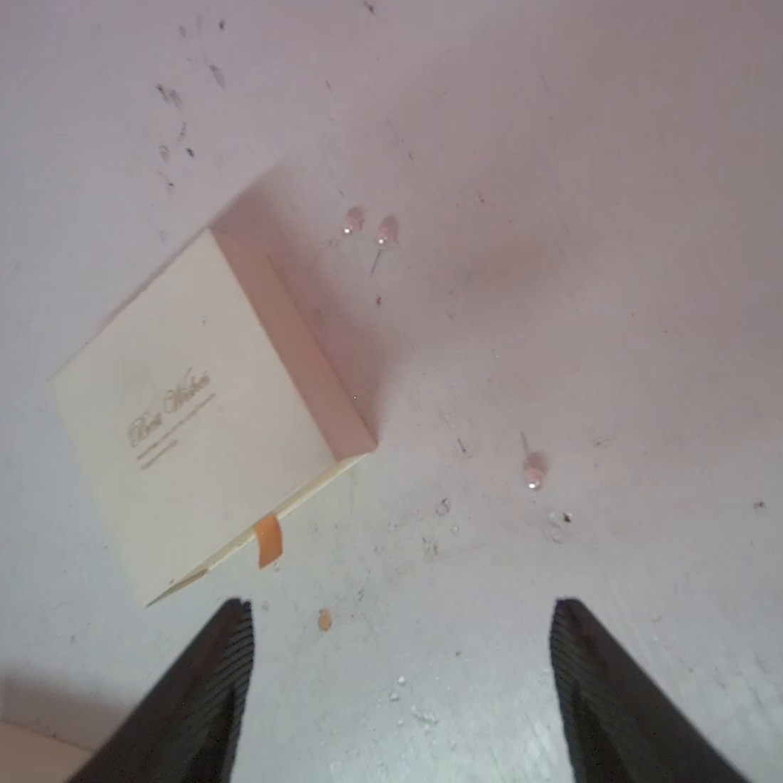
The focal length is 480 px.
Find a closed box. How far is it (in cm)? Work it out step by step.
Position in the image: (204, 408)
Edges: (127, 303), (259, 519)
Size in the image = √((259 − 127)² + (519 − 303)²) = 253 px
Physical size ≈ 9.2 cm
Depth = focal length × physical size / size in the image = 480 × 9.2 / 253 = 17.5 cm
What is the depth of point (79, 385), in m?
0.188
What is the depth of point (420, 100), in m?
0.190
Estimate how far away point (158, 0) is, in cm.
23.7
